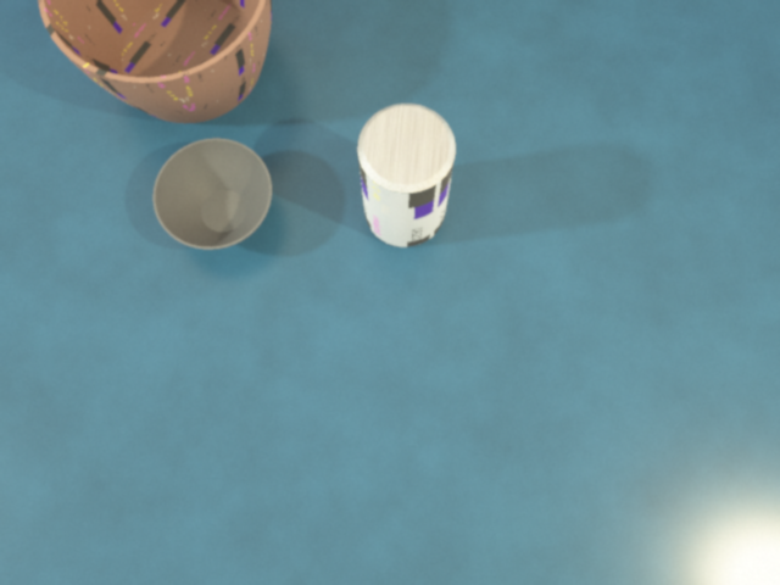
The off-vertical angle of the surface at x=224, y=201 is 90°.
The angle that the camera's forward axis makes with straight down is 15°.
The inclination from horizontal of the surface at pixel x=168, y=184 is 62°.
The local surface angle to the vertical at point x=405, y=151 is 90°.
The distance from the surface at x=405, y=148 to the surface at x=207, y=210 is 200 mm.
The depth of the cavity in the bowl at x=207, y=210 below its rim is 38 mm.
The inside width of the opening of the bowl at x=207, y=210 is 89 mm.
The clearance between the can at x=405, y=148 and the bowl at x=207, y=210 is 71 mm.
